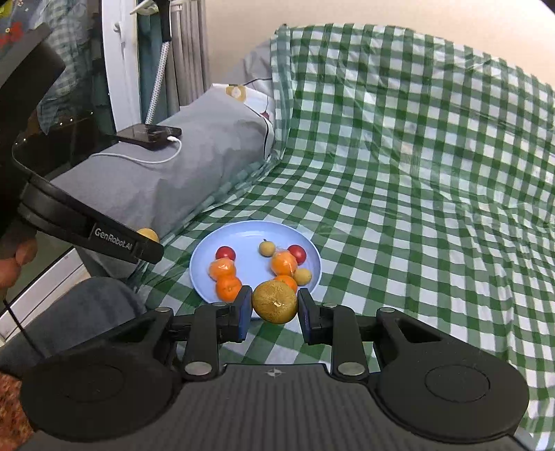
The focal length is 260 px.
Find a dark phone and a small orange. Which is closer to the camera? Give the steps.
Dark phone: at (151, 136), depth ≈ 41.3 cm
Small orange: at (222, 266), depth ≈ 36.5 cm
Compare the depths: 36.5 < 41.3
Closer: small orange
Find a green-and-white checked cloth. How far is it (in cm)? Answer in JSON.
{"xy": [415, 171], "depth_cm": 60.9}
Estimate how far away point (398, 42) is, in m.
0.503
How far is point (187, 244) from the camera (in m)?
0.427
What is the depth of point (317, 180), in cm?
63.2
